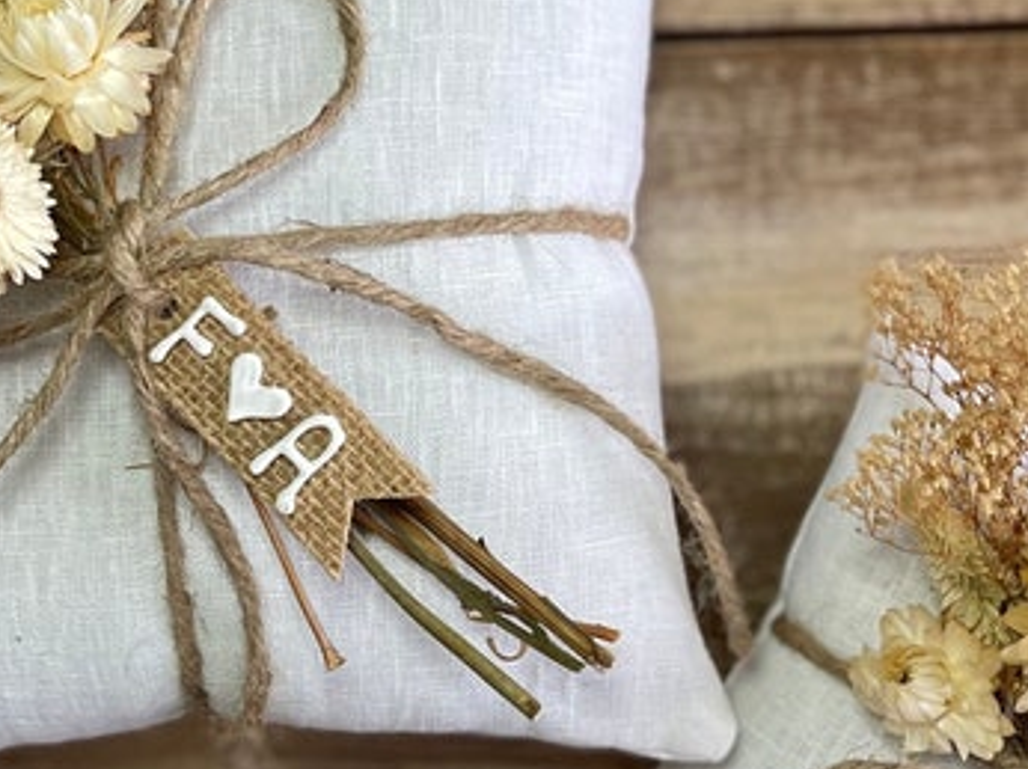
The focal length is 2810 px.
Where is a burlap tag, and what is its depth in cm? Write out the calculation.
Position in the image: (271, 414)
Endpoints: (161, 280), (352, 521)
Apparent size = sqrt((352 - 161)**2 + (521 - 280)**2) = 308 px
True size ~ 4.4 cm
Distance from the camera = focal length * true size / apparent size = 2810 * 4.4 / 308 = 40.1 cm
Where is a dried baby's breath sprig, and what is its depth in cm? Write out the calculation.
Position in the image: (978, 420)
Endpoints: (949, 607), (1005, 265)
Apparent size = sqrt((1005 - 949)**2 + (607 - 265)**2) = 347 px
True size ~ 5.0 cm
Distance from the camera = focal length * true size / apparent size = 2810 * 5.0 / 347 = 40.5 cm
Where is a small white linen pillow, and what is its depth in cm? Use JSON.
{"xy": [75, 506], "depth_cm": 41.8}
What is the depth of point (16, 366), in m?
0.417
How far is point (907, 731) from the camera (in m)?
0.416
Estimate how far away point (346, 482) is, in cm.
40.0
